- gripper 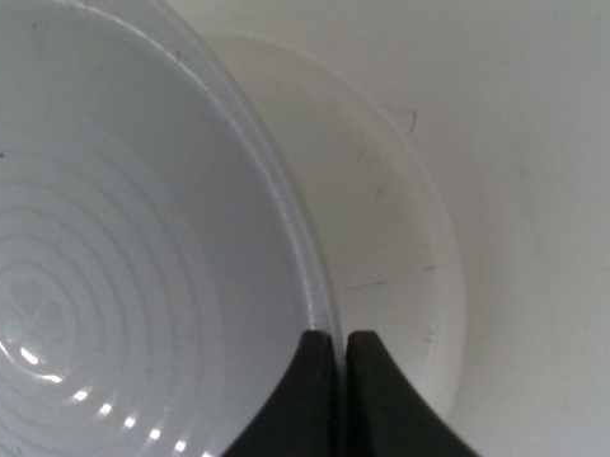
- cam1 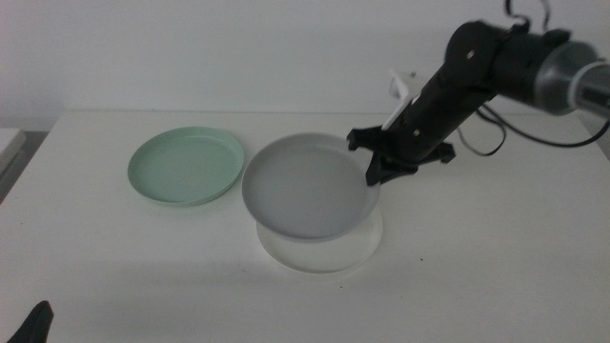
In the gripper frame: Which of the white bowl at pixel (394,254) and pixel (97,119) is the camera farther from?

white bowl at pixel (394,254)

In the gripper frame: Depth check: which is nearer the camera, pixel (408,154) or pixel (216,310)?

pixel (216,310)

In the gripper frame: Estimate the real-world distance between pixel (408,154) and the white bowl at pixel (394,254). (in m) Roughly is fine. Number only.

0.03

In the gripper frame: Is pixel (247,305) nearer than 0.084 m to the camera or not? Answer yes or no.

No

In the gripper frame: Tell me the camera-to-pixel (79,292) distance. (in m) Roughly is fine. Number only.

0.14

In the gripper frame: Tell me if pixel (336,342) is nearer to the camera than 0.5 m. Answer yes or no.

Yes

